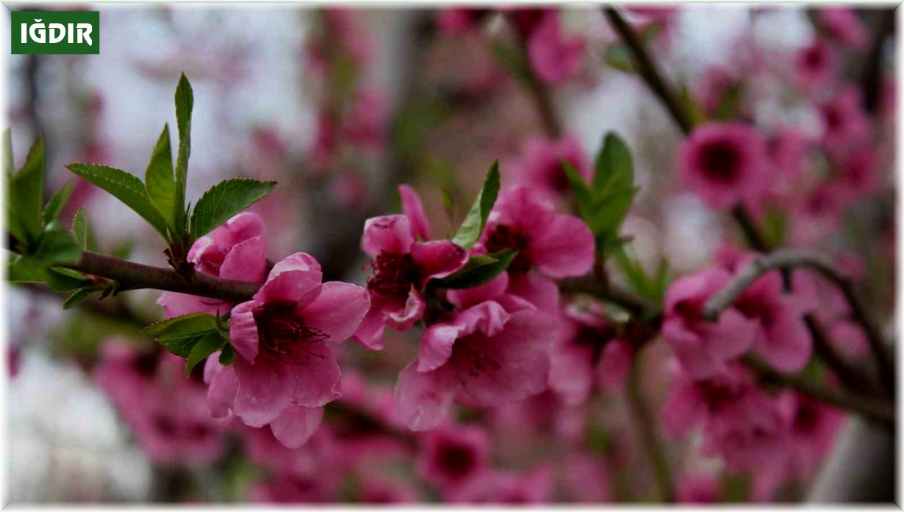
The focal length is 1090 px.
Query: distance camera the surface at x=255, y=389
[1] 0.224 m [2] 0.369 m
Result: 1
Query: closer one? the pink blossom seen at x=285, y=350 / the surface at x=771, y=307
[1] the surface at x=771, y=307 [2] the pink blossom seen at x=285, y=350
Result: 2
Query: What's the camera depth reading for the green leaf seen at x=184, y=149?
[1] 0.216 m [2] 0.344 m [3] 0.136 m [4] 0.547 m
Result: 1
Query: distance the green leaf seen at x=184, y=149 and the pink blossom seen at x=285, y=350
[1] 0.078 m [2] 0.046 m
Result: 2
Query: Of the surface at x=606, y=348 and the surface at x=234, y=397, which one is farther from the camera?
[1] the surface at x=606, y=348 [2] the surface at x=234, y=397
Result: 1
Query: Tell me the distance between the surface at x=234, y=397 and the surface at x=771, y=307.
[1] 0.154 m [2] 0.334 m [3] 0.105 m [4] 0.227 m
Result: 1
